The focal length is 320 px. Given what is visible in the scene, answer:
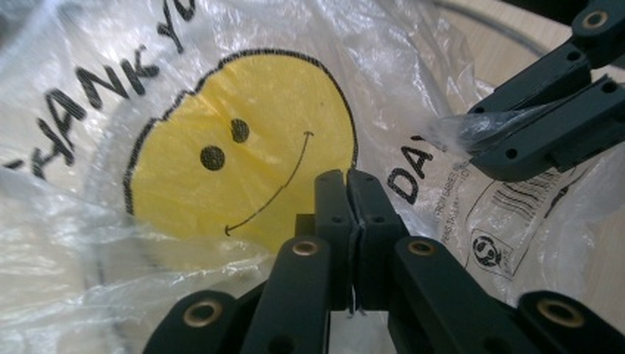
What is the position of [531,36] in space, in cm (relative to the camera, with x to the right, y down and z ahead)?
(24.9, -16.1, 36.1)

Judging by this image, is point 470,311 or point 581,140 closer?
point 470,311

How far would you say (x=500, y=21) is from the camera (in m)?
0.37

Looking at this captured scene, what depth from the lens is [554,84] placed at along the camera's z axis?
9.9 cm

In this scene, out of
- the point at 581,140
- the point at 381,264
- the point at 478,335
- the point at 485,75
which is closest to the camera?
the point at 478,335

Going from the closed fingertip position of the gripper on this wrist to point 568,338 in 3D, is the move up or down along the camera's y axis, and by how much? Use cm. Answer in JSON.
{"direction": "down", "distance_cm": 1.7}

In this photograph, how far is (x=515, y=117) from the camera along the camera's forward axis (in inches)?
4.02

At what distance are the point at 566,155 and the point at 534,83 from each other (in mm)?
25

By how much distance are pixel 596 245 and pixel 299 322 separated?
11.97 inches

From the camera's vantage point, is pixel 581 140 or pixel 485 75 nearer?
pixel 581 140

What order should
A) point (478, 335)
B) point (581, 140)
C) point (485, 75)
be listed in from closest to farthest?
point (478, 335) < point (581, 140) < point (485, 75)

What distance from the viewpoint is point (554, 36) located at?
36.2 cm

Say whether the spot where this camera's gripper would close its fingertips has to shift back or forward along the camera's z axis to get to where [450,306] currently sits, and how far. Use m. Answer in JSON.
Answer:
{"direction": "back", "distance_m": 0.061}

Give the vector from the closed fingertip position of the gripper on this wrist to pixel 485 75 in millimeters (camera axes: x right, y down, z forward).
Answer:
(170, -113, 216)

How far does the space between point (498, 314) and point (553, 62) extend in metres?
0.09

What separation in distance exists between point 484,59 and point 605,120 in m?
0.29

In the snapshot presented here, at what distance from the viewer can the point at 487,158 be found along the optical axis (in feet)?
0.35

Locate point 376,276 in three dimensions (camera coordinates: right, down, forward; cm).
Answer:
(1.5, 2.4, 7.7)

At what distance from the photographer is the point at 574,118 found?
9.1cm

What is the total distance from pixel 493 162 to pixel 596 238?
0.23 metres

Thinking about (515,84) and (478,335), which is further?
(515,84)

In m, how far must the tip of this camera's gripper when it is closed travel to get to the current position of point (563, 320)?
0.07

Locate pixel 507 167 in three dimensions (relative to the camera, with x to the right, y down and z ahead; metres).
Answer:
(0.062, -0.003, 0.102)

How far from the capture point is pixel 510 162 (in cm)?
10.0

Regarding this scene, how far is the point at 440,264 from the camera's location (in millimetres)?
63

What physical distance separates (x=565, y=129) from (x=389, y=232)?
64mm

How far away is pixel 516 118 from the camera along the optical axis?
10.2 centimetres
